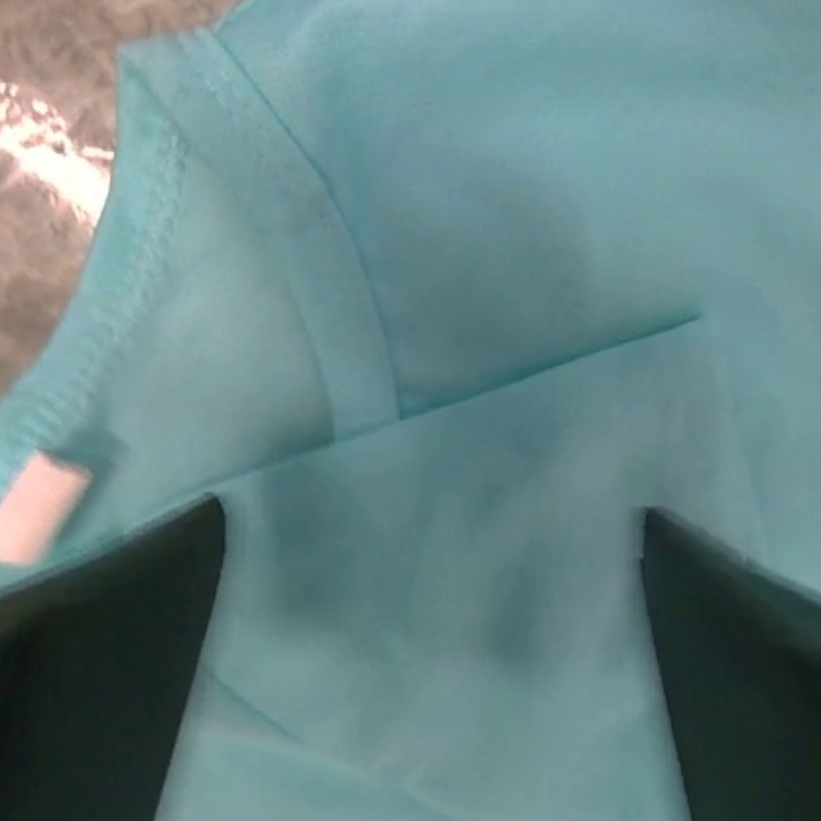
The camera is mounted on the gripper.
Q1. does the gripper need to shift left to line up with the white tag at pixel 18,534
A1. Yep

